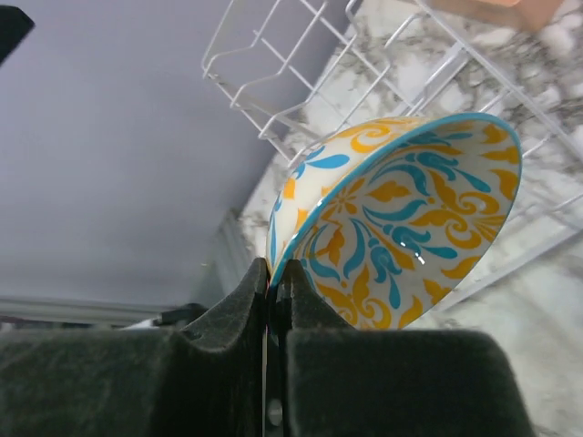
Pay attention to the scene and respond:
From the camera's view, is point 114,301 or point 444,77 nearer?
point 444,77

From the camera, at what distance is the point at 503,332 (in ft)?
0.872

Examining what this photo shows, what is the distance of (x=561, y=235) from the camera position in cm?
25.0

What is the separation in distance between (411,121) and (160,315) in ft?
1.328

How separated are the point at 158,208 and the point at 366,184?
0.545 meters

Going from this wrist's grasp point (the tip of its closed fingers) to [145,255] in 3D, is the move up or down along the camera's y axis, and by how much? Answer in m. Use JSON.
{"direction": "down", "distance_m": 0.050}

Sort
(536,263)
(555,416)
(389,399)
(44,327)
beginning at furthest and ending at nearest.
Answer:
(44,327) > (536,263) > (555,416) > (389,399)

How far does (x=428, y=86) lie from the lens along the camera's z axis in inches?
14.74

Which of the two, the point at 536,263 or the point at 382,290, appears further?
the point at 536,263

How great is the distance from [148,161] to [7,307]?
35.5 cm

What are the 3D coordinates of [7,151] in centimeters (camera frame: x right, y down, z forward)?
(-40.5, -9.7, 50.3)

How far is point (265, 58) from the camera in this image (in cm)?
54.7

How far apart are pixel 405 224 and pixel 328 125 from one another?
34.2 centimetres

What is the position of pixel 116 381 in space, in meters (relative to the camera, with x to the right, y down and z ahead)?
(-0.016, 0.014, 0.031)

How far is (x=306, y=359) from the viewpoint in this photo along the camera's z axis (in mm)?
33

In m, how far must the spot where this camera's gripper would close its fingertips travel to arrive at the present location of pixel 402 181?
0.079

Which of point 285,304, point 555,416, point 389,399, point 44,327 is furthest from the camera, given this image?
point 44,327

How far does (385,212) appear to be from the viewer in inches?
7.38

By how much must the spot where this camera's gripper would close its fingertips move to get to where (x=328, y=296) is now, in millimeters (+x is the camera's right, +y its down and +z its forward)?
(24, 19, 25)

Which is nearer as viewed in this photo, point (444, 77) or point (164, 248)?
point (444, 77)

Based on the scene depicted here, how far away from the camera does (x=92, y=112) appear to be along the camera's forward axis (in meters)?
0.511

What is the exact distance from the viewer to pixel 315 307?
9.2cm

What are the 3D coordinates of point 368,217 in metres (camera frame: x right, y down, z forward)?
(0.039, -0.002, 0.186)

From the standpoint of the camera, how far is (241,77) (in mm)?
554

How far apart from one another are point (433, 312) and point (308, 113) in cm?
35.7

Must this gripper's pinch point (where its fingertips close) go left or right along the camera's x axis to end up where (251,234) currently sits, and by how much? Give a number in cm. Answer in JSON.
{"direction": "left", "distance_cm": 6.3}

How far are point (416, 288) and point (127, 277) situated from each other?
0.657 metres
